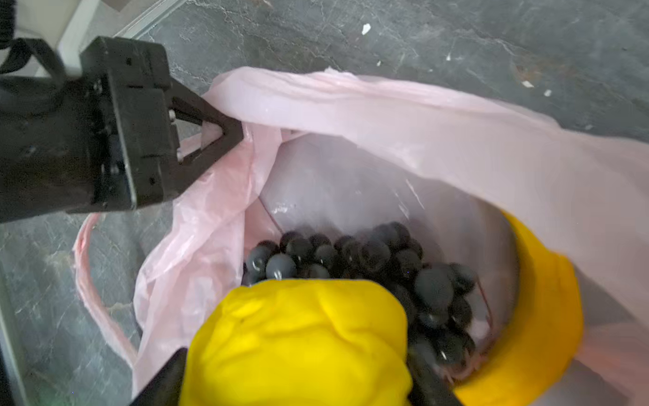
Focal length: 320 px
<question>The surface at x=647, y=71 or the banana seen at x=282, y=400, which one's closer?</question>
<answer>Closer: the banana seen at x=282, y=400</answer>
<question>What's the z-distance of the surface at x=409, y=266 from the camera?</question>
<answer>About 17.8 cm from the camera.</answer>
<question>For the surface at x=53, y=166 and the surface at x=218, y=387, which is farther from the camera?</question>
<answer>Probably the surface at x=53, y=166.</answer>
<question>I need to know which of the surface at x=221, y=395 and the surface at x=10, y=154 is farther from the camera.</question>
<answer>That would be the surface at x=10, y=154.</answer>
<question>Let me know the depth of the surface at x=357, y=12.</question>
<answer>Close to 27.2 cm.</answer>
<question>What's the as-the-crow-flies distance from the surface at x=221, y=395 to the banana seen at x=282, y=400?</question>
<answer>Looks like 1.4 cm.</answer>
